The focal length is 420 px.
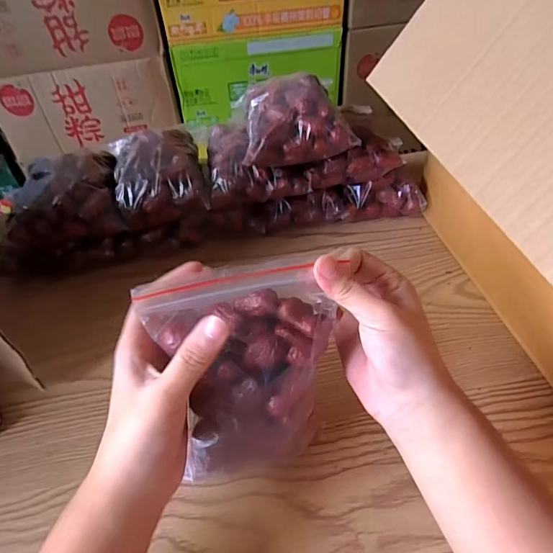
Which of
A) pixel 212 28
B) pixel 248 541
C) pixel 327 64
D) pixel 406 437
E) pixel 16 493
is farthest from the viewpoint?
pixel 327 64

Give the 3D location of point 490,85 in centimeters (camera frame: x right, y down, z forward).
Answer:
(16.4, -14.6, 32.0)

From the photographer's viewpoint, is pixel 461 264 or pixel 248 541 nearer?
pixel 248 541

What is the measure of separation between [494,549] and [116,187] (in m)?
0.47

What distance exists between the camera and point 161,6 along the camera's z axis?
2.924 feet

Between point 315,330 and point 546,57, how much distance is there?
24.5cm

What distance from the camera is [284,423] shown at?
0.29 m

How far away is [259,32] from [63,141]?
53.7 centimetres

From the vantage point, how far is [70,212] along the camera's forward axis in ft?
1.50

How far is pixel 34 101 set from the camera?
959 millimetres

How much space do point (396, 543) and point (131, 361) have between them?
0.23m

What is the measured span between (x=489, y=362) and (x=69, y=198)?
0.47 metres

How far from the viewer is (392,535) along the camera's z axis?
0.985 ft

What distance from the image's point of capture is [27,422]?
0.38 metres

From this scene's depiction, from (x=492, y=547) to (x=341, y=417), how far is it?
14.3 cm

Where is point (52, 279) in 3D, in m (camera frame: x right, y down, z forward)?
(-0.281, 0.004, 0.524)

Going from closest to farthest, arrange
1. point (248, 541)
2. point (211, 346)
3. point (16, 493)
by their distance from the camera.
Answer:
point (211, 346) → point (248, 541) → point (16, 493)

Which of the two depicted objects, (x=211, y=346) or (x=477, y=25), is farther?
(x=477, y=25)

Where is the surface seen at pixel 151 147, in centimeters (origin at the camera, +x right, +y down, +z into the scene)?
(-15.0, -15.6, 50.2)

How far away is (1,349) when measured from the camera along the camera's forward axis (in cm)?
34.6

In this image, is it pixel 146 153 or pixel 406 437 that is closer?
pixel 406 437

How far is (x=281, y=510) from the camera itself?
1.026 ft

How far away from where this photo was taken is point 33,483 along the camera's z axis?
34.1cm
